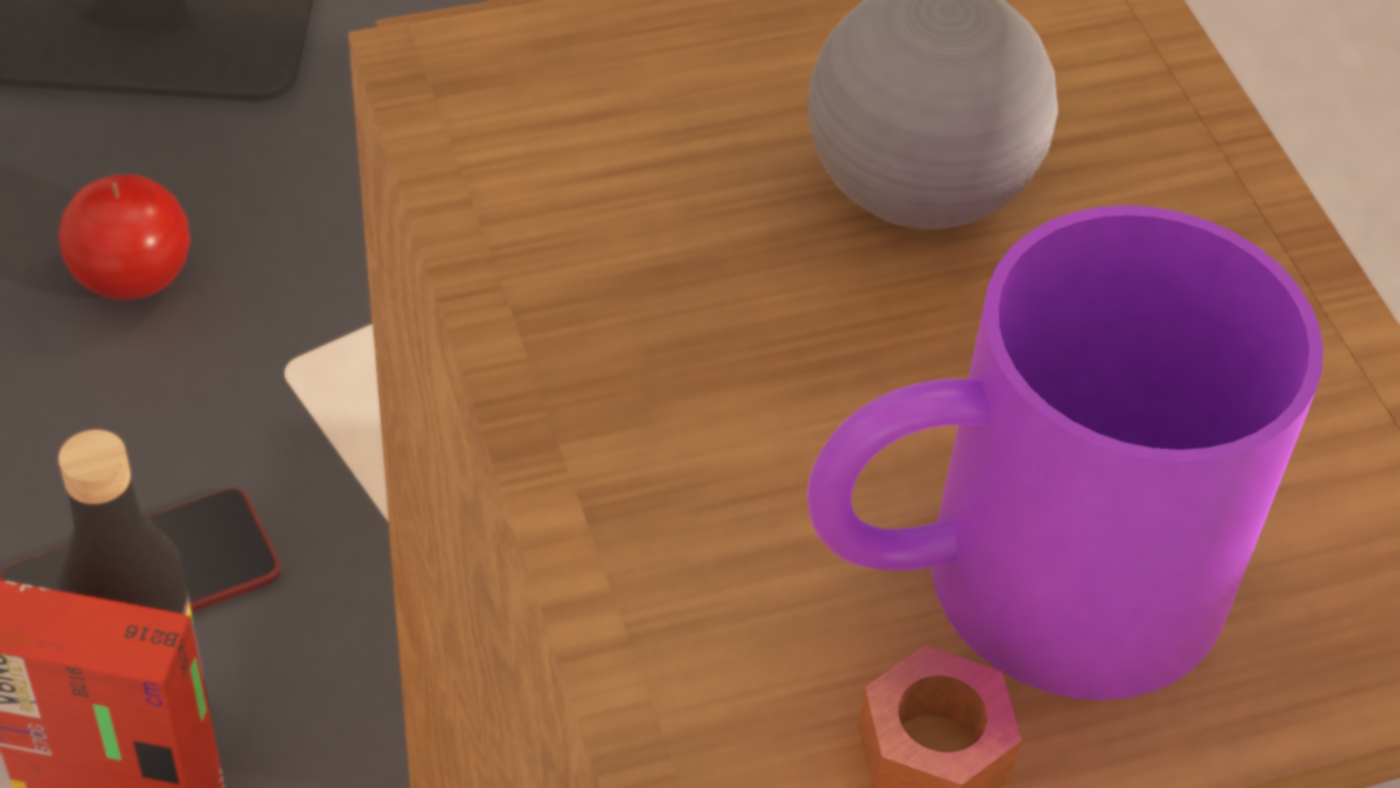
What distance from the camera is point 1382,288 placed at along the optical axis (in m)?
2.642

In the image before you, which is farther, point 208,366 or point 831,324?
point 208,366

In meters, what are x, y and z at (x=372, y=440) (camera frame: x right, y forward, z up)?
(-0.193, 1.402, -0.027)

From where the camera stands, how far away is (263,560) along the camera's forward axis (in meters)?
1.335

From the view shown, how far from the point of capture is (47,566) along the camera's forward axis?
132.5 centimetres

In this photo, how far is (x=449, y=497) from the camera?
2.275ft

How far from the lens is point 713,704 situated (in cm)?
55.6

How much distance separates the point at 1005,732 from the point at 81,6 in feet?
4.045

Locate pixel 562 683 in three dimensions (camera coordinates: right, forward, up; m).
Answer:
(-0.032, 0.562, -0.068)

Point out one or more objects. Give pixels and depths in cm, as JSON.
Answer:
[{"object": "nut", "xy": [947, 698], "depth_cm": 55.0}]

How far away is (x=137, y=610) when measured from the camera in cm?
110.6

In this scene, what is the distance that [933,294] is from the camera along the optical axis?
642 mm

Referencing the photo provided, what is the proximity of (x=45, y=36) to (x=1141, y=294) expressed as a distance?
1.191 meters

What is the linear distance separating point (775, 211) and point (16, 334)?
895mm

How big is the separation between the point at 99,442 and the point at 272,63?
54.5 cm

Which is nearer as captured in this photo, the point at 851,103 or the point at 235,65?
the point at 851,103

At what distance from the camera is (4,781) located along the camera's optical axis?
2161 mm

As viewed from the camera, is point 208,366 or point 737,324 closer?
point 737,324
